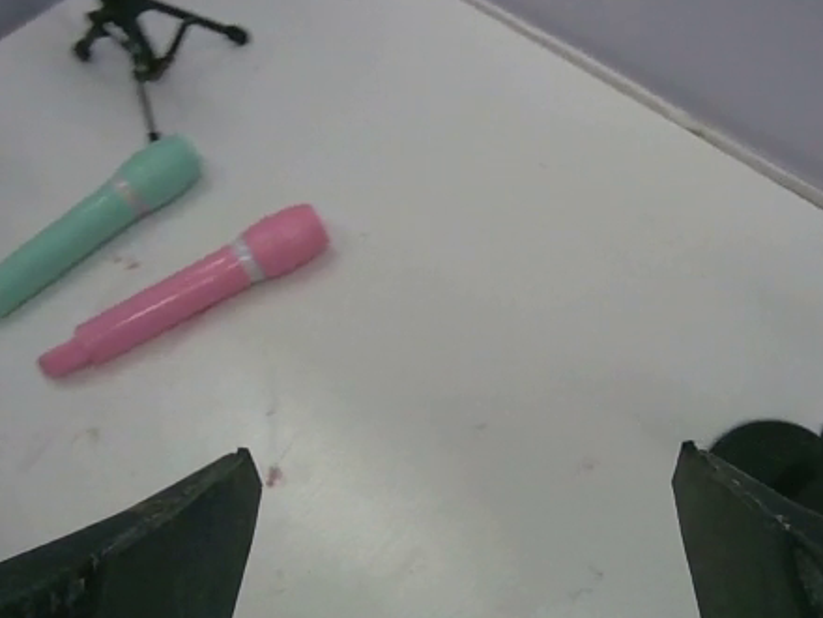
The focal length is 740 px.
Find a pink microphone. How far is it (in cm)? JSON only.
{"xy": [288, 238], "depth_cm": 56.9}
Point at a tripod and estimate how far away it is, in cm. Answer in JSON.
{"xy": [113, 19], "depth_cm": 61.3}
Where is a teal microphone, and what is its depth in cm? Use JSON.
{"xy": [156, 176], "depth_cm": 59.9}
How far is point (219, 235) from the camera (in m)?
0.62
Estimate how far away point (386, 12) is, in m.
0.73
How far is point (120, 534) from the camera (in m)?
0.10
